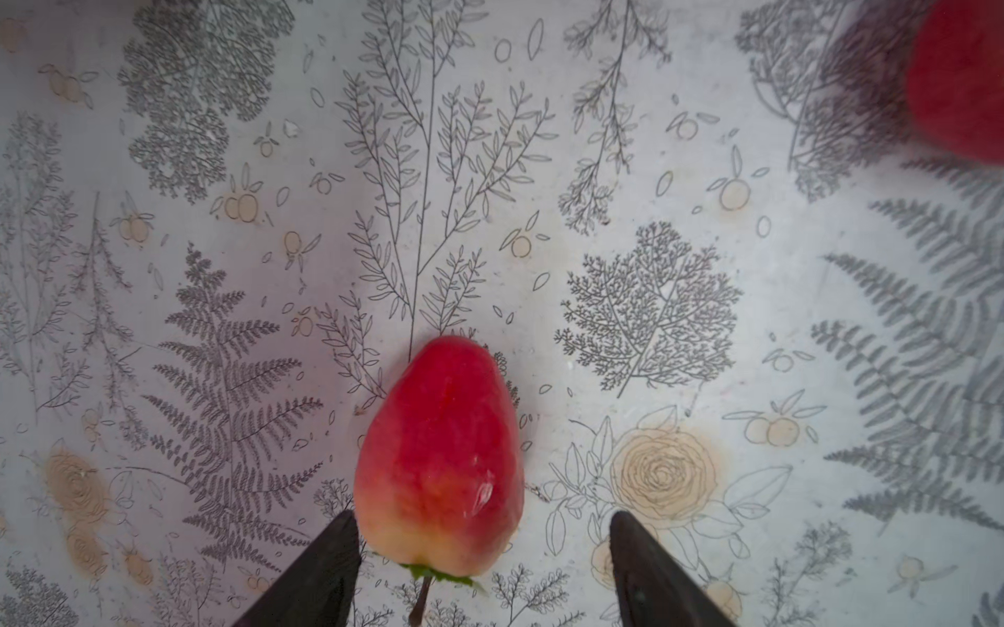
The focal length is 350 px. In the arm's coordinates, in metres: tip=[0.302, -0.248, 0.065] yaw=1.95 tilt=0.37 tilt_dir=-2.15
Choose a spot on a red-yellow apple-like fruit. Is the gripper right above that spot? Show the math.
Red-yellow apple-like fruit: at (441, 458)
Spot straight below the gripper: (499, 485)
Error right in the image ~ -0.018 m
Error up in the image ~ 0.009 m
Image right, in the arm's axes = (cos(yaw), sin(yaw)) = (cos(1.95), sin(1.95)) = (-0.370, 0.929)
Image up, in the arm's axes = (-sin(yaw), cos(yaw)) = (-0.929, -0.370)
Move = error right * image right + error up * image up = -0.018 * (-0.370, 0.929) + 0.009 * (-0.929, -0.370) = (-0.002, -0.020) m
New position = tip + move = (0.302, -0.248) + (-0.002, -0.020) = (0.300, -0.268) m
Distance to move = sqrt((-0.002)**2 + (-0.020)**2) = 0.02010 m
Lined up (within 0.02 m)? 0.02010 >= 0.02, so no
